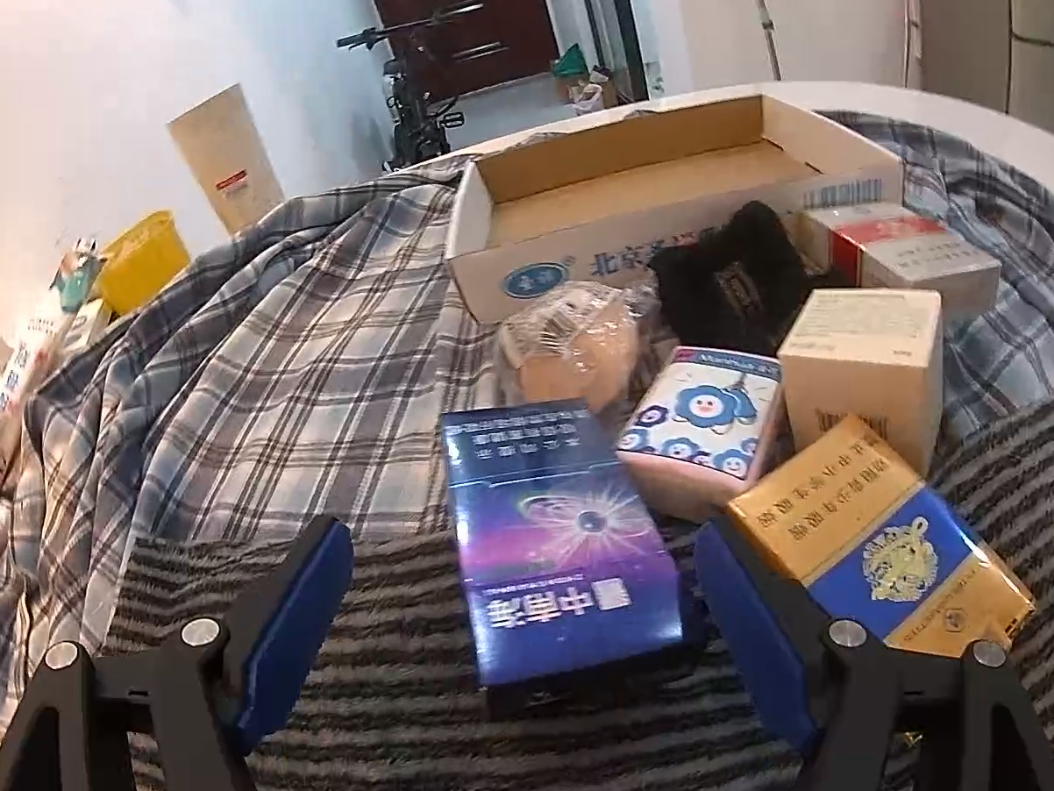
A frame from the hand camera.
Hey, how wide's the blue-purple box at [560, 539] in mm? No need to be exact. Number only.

48

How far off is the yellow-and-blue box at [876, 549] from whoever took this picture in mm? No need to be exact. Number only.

112

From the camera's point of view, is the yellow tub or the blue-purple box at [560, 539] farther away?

yellow tub

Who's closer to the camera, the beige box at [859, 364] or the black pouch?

beige box

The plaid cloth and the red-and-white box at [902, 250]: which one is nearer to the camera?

red-and-white box

